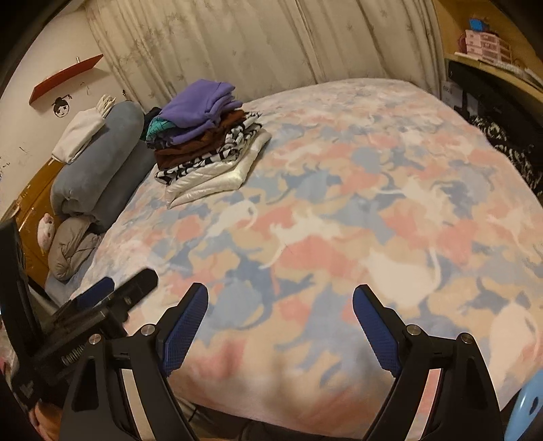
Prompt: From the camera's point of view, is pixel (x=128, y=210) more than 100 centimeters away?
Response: No.

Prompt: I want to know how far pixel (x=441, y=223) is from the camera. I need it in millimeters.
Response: 240 millimeters or so.

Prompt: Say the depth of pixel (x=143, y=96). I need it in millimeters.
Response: Roughly 1226 millimeters from the viewpoint.

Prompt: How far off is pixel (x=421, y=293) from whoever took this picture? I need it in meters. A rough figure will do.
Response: The depth is 0.19 meters.

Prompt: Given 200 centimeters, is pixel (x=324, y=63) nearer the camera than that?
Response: Yes.

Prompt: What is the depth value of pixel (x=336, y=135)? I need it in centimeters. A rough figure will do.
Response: About 50 centimeters.

